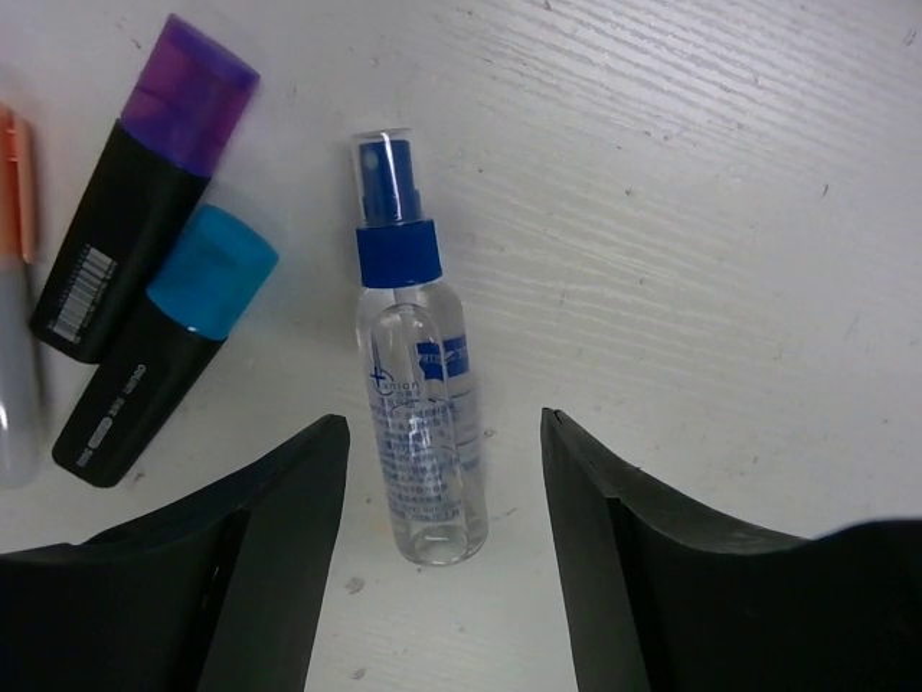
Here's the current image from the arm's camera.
Input: Which direction and how far sideways to align the fingertips with the bottle @ [421, 381]?
Output: Left by 7 millimetres.
Input: how far to the purple marker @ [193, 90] from the fingertips
Output: 106 millimetres.
Input: From the camera, how far is the bottle @ [421, 381]?
Output: 162 millimetres.
